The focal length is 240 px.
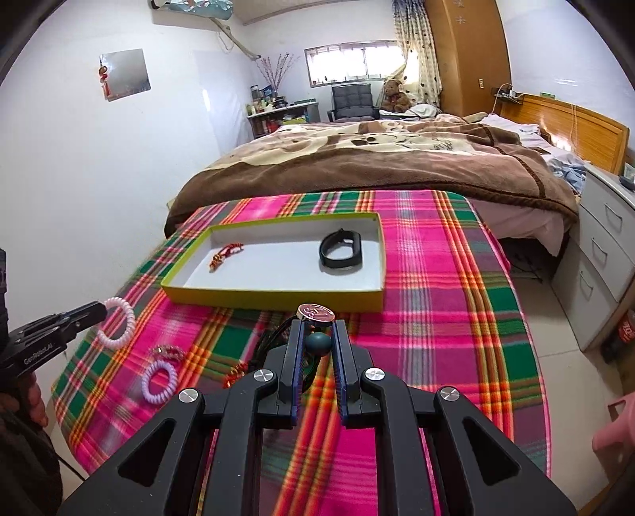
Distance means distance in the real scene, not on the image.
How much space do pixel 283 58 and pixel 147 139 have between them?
2.071 m

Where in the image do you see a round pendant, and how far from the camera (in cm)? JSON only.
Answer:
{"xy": [316, 311], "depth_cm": 13.0}

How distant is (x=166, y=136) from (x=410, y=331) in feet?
6.554

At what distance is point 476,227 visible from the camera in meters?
0.316

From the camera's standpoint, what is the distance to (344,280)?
0.915ft

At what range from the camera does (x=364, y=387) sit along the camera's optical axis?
0.072 m

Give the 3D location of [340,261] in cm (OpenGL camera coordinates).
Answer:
(3.0, 0.6, -28.8)

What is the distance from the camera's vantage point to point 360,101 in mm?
2267

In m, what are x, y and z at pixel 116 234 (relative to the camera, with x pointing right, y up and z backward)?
(-1.240, 0.201, -1.134)

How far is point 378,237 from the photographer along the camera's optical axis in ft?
1.056

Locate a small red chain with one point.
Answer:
(168, 352)

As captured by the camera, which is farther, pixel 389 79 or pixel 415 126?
pixel 389 79

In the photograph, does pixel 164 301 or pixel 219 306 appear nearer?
pixel 219 306

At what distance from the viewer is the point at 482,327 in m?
0.193

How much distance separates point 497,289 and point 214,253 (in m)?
0.410

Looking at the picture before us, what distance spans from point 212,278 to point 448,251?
1.068ft

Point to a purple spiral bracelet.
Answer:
[159, 382]

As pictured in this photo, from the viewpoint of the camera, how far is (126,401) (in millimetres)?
180

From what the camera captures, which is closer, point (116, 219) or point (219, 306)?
point (219, 306)

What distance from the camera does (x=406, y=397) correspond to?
62 millimetres
